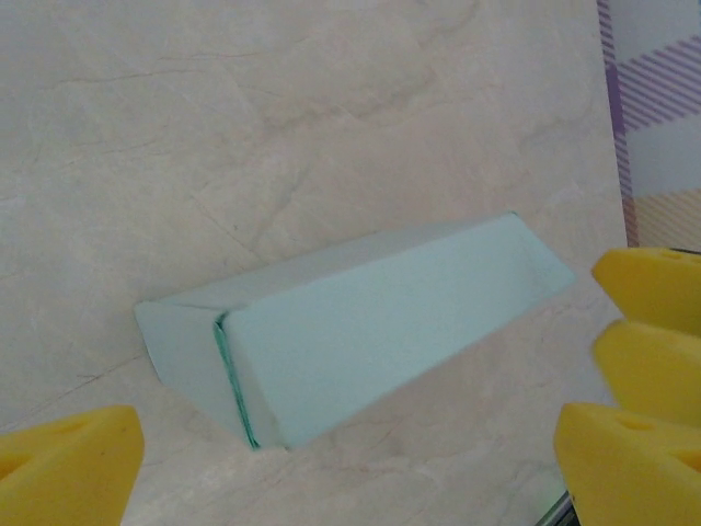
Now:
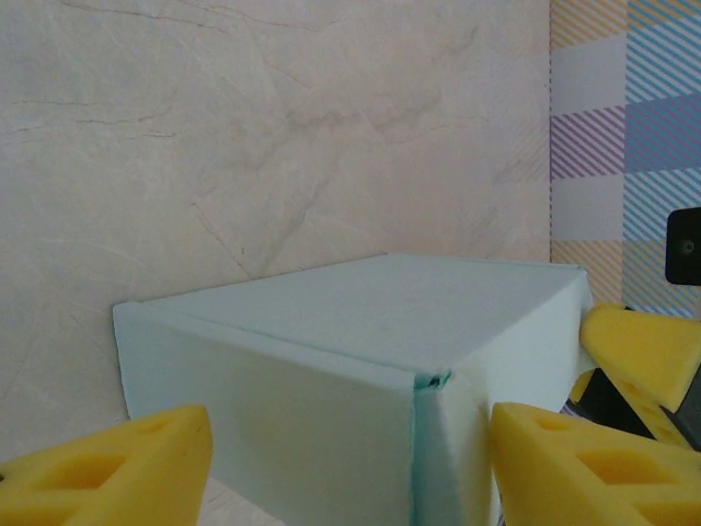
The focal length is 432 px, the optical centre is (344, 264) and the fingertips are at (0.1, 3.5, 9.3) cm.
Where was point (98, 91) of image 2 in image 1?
[114, 131]
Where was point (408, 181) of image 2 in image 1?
[402, 158]
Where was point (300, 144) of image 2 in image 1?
[279, 141]
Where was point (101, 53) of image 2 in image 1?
[114, 106]
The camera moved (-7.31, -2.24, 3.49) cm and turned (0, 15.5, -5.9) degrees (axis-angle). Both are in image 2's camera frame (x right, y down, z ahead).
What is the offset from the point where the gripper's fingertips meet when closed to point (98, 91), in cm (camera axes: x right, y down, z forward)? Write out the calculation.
In image 1: (114, 131)
Lens distortion: small
Without the rotation = (114, 131) rotated by (0, -15.5, 5.9) degrees = (-46, 68)
Disparity in x = -46 - 98 = -144 px
Pixels from centre = -46 - 344 = -390 px
Depth = (focal length · move right - pixels from centre · move ahead) / disparity = (432 · (-7.31) - (-390) · 3.49) / (-144) = (-3157.92 - (-1361.1)) / (-144) = -1796.82 / (-144) = 12.5 cm
Right of the camera = (x - centre x) · depth / focal length = (98 - 344) · 12.5 / 432 = -7.1 cm
Down from the camera = (y - centre y) · depth / focal length = (91 - 264) · 12.5 / 432 = -5.0 cm
Offset = (right, down, depth) - fingertips = (-7.1, -5.0, 12.5) - (0.1, 3.5, 9.3) = (-7.2, -8.5, 3.2) cm
Between the fingers? no
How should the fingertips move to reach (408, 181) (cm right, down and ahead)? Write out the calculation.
In image 1: (402, 158)
Lens distortion: small
Without the rotation = (402, 158) rotated by (0, -15.5, 5.9) degrees = (295, 159)
Disparity in x = 295 - 408 = -113 px
Pixels from centre = 295 - 344 = -49 px
Depth = (focal length · move right - pixels from centre · move ahead) / disparity = (432 · (-7.31) - (-49) · 3.49) / (-113) = (-3157.92 - (-171.01)) / (-113) = -2986.91 / (-113) = 26.4 cm
Right of the camera = (x - centre x) · depth / focal length = (408 - 344) · 26.4 / 432 = 3.9 cm
Down from the camera = (y - centre y) · depth / focal length = (181 - 264) · 26.4 / 432 = -5.1 cm
Offset = (right, down, depth) - fingertips = (3.9, -5.1, 26.4) - (0.1, 3.5, 9.3) = (3.8, -8.6, 17.1) cm
Between the fingers? no
